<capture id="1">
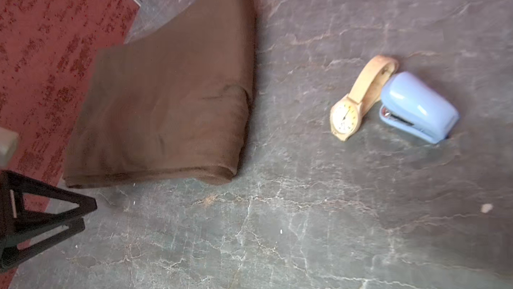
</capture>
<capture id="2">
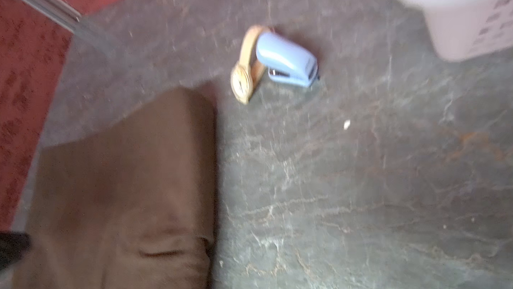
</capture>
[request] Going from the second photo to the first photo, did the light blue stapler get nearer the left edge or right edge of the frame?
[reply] Right edge.
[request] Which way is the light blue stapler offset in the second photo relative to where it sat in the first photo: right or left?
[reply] Left.
